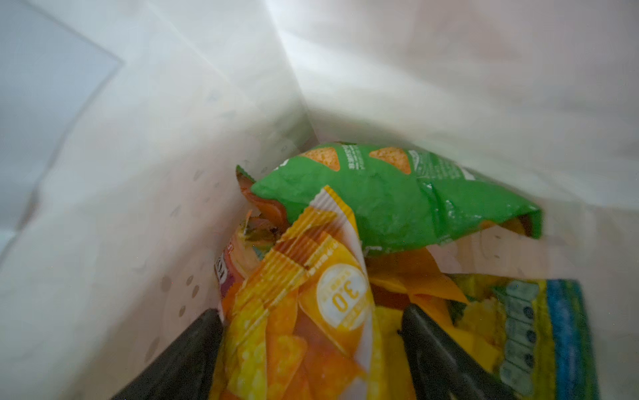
(1) For the point at [241, 267] and the point at [414, 373], whose distance to the camera is larger? Answer in a sentence.
Solution: That's the point at [241, 267].
(2) At what distance from the camera does the point at [278, 279] appear? Use m. A rough figure will do. Answer in a sentence.
Solution: That's 0.08 metres.
(3) is the camera less than 0.23 metres away from the point at [550, 224]
Solution: Yep
(4) Distance of the point at [423, 372] from camera < 0.043 metres?
Solution: Nope
(5) What's the depth to the point at [544, 353]? Use m. A rough figure will do. Tell me briefly.
Solution: 0.08 metres.
